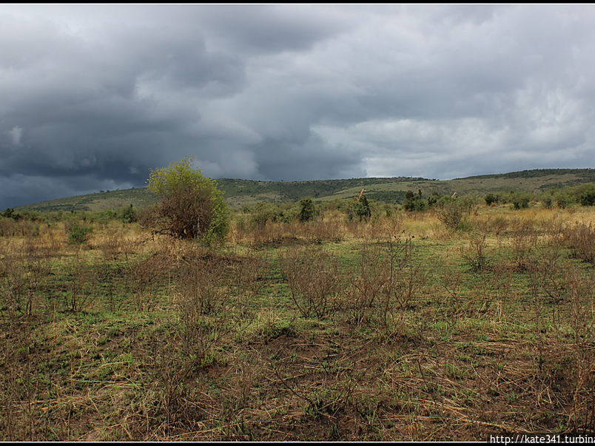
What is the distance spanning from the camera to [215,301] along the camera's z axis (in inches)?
257

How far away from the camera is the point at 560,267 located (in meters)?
8.40

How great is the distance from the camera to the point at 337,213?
28.7 m

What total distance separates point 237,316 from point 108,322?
1.98 m

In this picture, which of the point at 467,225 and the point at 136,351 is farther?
the point at 467,225

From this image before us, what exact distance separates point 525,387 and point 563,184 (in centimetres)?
7363

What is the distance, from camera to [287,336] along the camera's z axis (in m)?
4.97

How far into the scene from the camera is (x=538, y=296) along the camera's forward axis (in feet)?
21.7

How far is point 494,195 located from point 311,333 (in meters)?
35.5

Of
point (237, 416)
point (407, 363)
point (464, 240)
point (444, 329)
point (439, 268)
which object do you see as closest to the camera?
point (237, 416)

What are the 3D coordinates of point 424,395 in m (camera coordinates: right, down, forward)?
(1.16, 1.59, 3.48)

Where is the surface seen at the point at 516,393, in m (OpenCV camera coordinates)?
(1.99, 1.56, 3.46)

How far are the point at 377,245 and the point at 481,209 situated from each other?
18955mm

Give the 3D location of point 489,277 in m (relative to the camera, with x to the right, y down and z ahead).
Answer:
(4.18, 1.20, 8.29)

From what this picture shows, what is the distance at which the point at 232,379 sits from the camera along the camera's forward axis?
149 inches

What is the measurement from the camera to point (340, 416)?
3181mm

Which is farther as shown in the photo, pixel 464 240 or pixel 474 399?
pixel 464 240

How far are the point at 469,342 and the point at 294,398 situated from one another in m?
2.43

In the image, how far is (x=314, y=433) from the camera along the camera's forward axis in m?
2.98

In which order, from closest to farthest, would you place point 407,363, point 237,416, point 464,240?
point 237,416 → point 407,363 → point 464,240

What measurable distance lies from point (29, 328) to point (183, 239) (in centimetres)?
832

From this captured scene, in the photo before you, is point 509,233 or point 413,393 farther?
point 509,233

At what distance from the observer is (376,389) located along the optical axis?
11.7 feet
